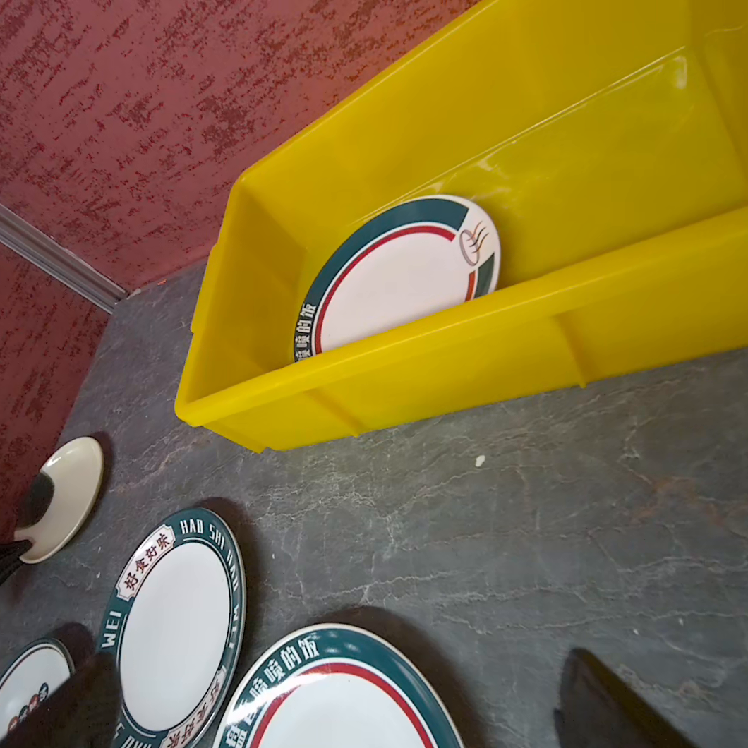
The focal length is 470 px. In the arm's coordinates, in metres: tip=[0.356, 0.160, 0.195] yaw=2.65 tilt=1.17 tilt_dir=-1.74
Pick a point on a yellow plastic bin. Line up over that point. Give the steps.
Yellow plastic bin: at (468, 382)
Going straight down, the gripper lands at: (574, 730)
Offset right in the image ~ -0.007 m
Offset up in the image ~ 0.165 m
Image right, in the arm's axes = (cos(yaw), sin(yaw)) = (cos(2.65), sin(2.65)) = (-0.882, 0.472)
Image up, in the arm's axes = (-sin(yaw), cos(yaw)) = (-0.472, -0.882)
Move = offset right * image right + offset up * image up = -0.007 * (-0.882, 0.472) + 0.165 * (-0.472, -0.882) = (-0.072, -0.149) m
New position = tip + move = (0.356, 0.160) + (-0.072, -0.149) = (0.284, 0.011) m
Length of the move = sqrt((-0.072)**2 + (-0.149)**2) = 0.165 m
Lined up to begin with (within 0.02 m)? 0.165 >= 0.02, so no
